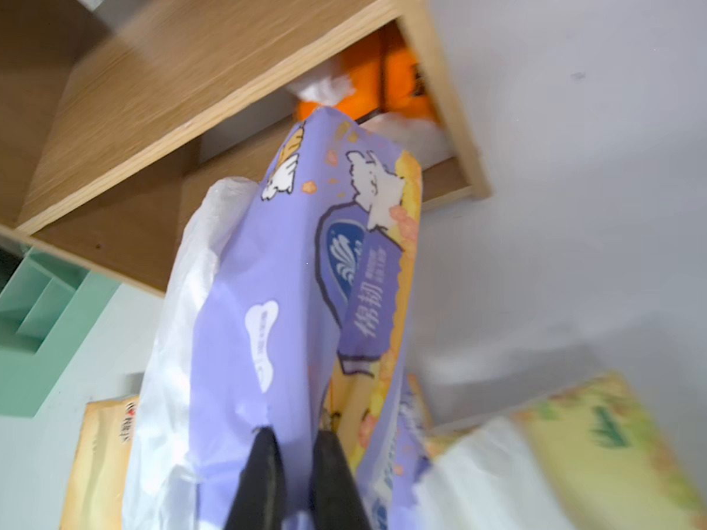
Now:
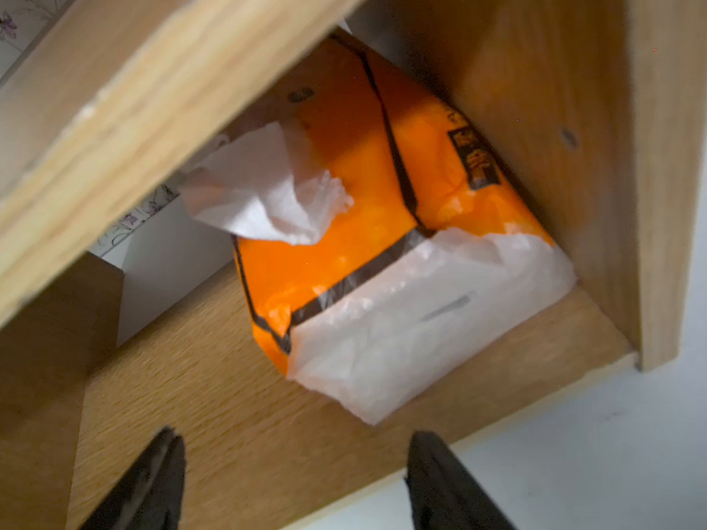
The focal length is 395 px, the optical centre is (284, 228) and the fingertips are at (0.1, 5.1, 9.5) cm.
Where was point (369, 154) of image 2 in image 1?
[365, 76]
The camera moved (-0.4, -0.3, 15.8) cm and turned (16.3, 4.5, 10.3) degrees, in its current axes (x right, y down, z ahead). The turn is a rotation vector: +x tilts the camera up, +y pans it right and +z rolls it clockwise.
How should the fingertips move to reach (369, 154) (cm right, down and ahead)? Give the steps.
In image 1: (365, 76)
Lens distortion: small, but non-square pixels can throw off triangulation
Depth ≈ 12.2 cm
Right of the camera ≈ 2.6 cm
Down from the camera ≈ -2.1 cm
Offset = (right, down, depth) - fingertips = (2.6, -2.1, 12.2) - (0.1, 5.1, 9.5) = (2.5, -7.2, 2.7) cm
Between the fingers? no
